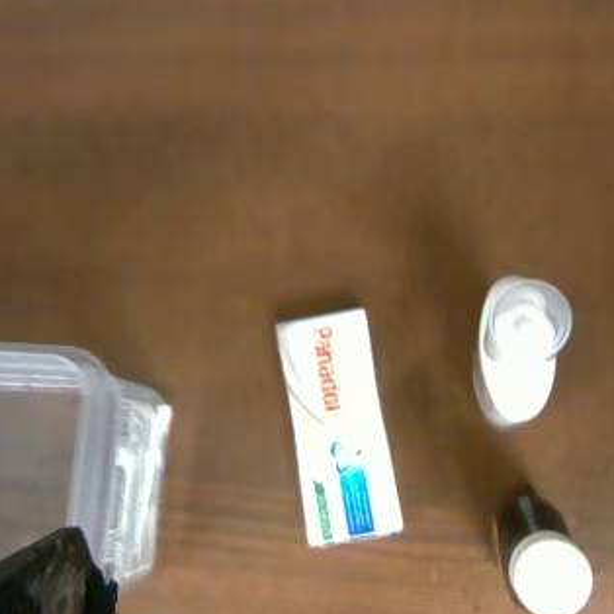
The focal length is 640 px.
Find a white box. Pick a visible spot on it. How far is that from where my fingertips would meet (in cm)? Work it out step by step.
Where the fingertips would meet: at (395, 563), depth ≈ 9.5 cm
White box: at (349, 489), depth ≈ 33.3 cm
Ahead = object depth - fingertip depth = 33.3 - 9.5 = 23.8 cm
Right of the fingertips ≈ -2.5 cm
Down from the fingertips ≈ 4.9 cm
Total distance = √(ahead² + right² + down²) = √(23.8² + (-2.5)² + 4.9²) = 24.4 cm
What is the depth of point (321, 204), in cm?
39.5
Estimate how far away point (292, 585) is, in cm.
35.3
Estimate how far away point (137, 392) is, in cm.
34.6
